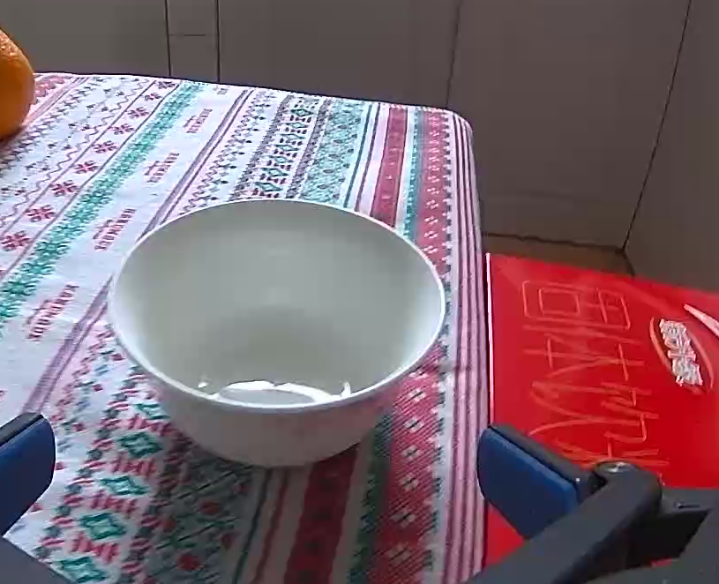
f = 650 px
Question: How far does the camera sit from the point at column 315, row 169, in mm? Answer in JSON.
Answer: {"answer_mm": 395}

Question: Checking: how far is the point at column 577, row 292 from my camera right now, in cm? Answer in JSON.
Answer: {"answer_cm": 33.4}

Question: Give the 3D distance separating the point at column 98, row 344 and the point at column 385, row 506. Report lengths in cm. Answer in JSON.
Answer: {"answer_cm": 13.5}

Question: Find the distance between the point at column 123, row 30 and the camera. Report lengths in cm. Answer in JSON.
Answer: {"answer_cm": 98.2}

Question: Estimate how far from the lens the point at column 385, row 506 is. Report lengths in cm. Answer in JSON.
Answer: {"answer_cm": 21.2}

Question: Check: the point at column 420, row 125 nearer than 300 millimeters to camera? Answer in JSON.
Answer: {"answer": false}

